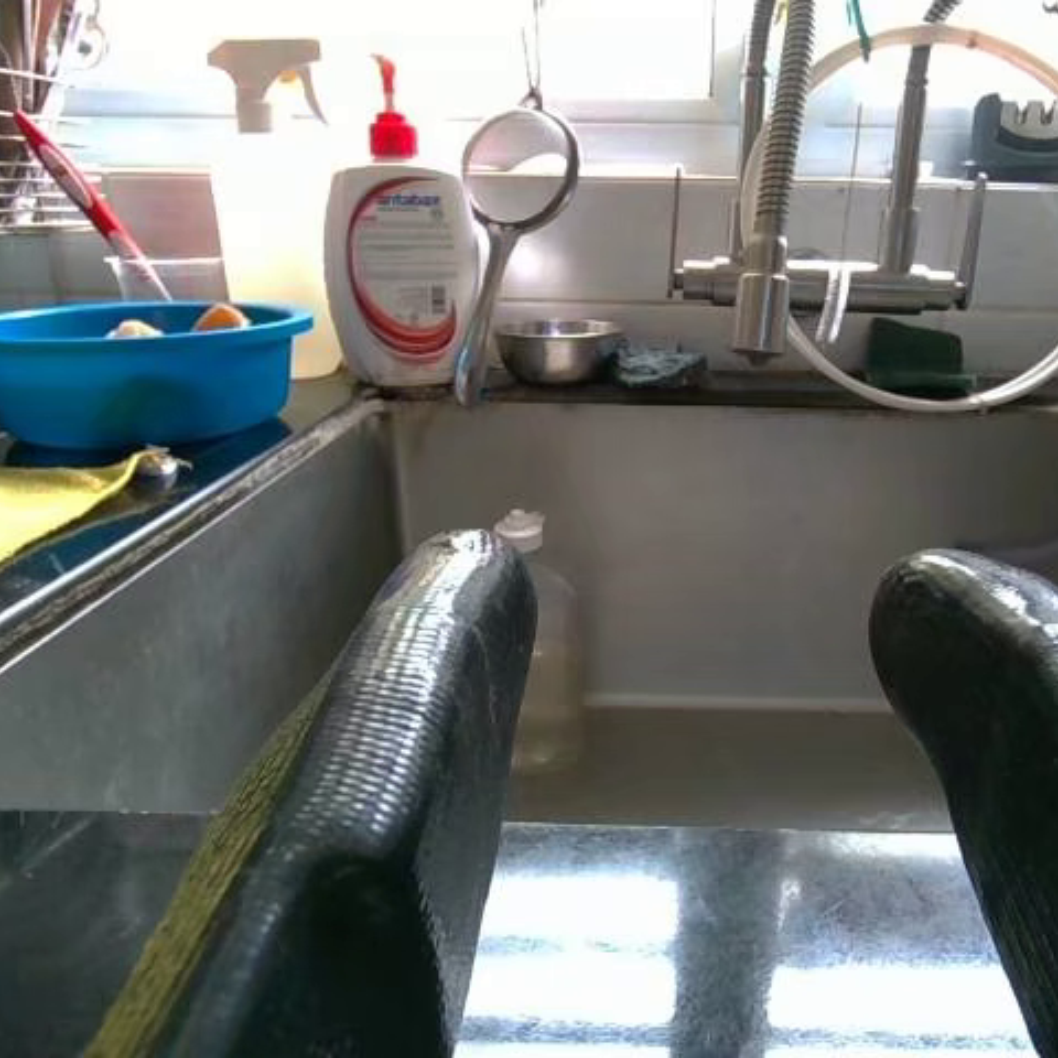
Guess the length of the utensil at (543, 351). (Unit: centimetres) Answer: Around 7.2 cm, longest side.
